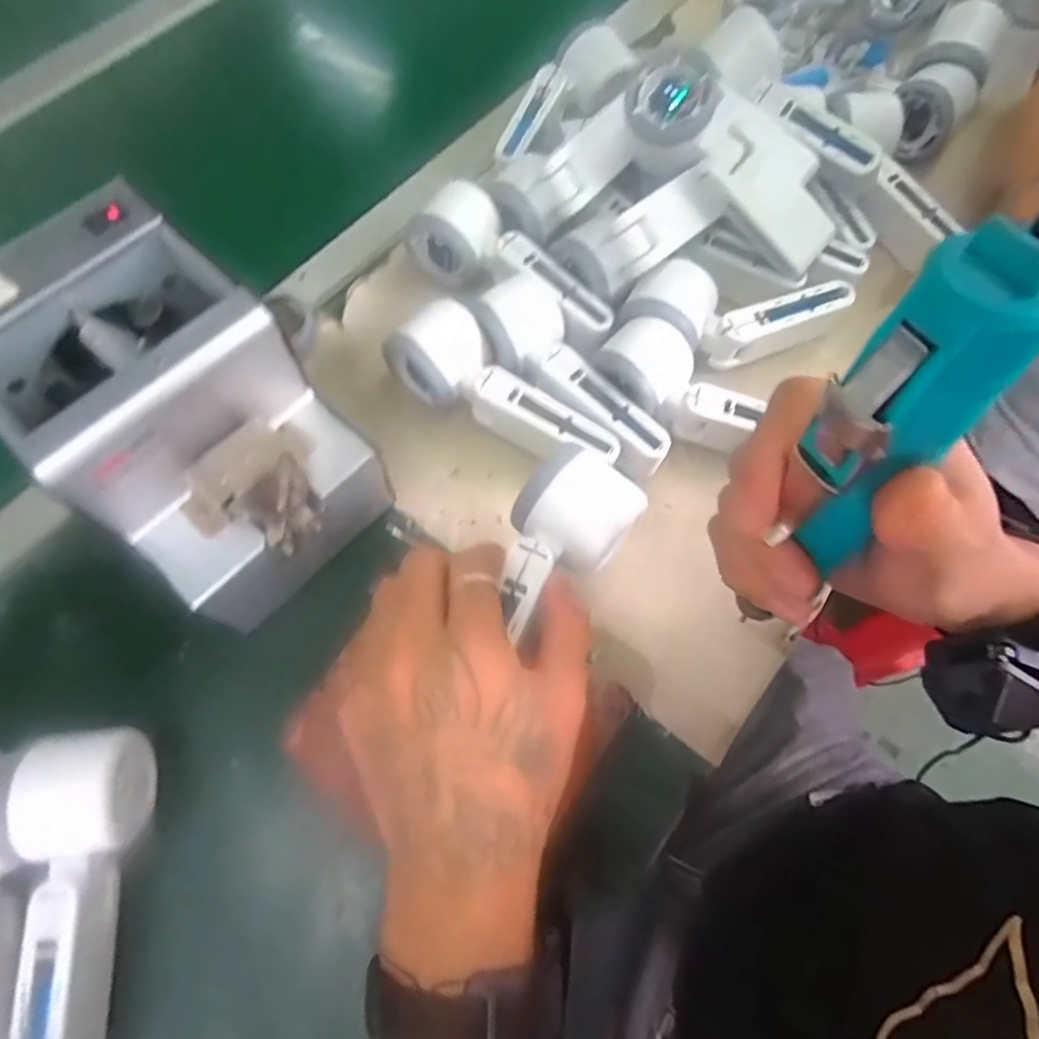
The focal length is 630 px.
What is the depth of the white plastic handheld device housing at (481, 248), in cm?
45.7
